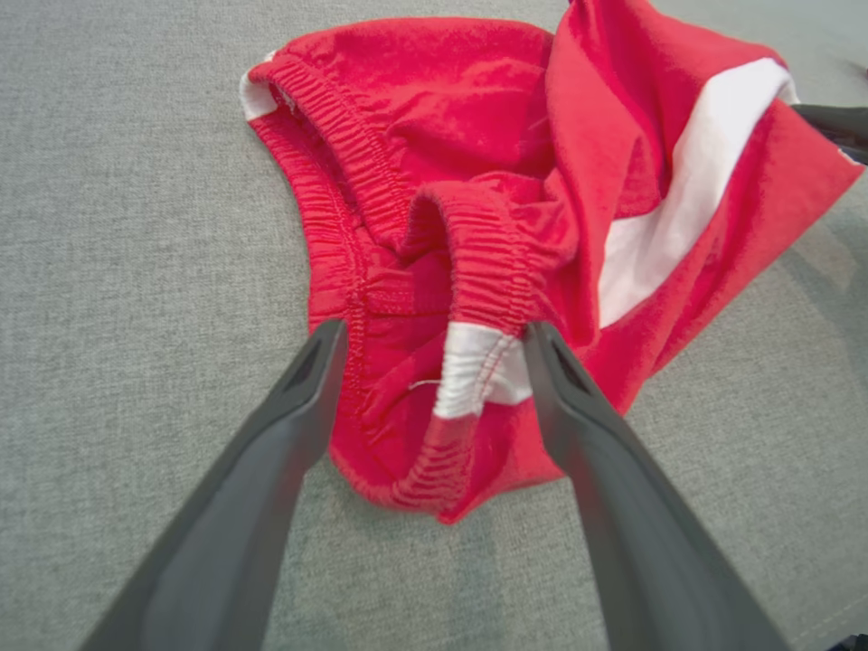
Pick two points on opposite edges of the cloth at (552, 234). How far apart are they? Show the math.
Physical size ≈ 18.4 cm
Endpoints: (309, 296), (851, 159)
Apparent size = √((851 - 309)² + (296 - 159)²) = 559 px
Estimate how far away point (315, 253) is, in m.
0.15
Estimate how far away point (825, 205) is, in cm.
13.8
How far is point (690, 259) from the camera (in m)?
0.13
